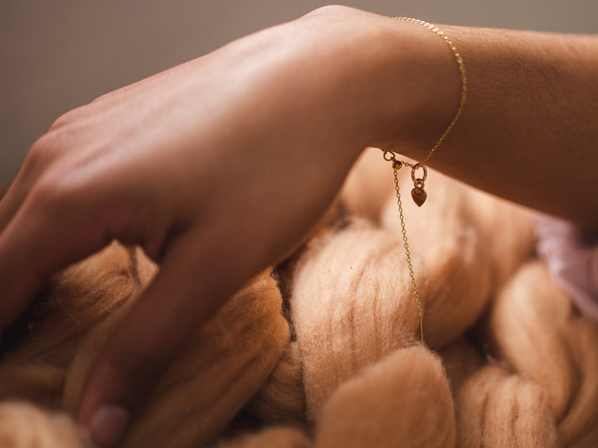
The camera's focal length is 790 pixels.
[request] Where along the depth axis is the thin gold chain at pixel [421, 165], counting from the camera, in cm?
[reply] I'd say 32.4 cm.
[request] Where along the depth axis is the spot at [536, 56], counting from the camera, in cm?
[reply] I'd say 33.6 cm.
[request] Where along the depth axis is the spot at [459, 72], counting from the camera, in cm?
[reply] I'd say 30.4 cm.
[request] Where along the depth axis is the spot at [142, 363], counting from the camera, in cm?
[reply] I'd say 24.5 cm.
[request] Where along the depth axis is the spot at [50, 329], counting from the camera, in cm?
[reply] I'd say 28.3 cm.
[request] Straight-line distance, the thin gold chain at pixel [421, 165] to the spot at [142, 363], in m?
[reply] Estimated: 0.138 m.
